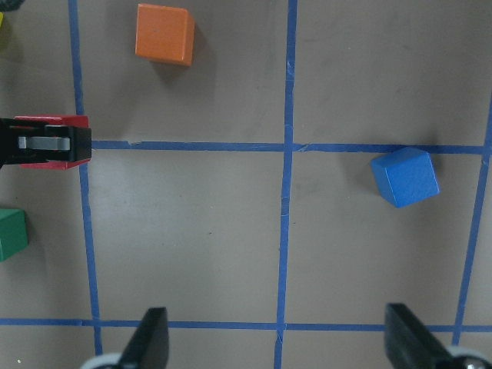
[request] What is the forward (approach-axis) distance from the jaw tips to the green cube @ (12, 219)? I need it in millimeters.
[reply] 262 mm
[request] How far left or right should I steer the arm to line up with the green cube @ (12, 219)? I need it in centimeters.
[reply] left: 29.1 cm
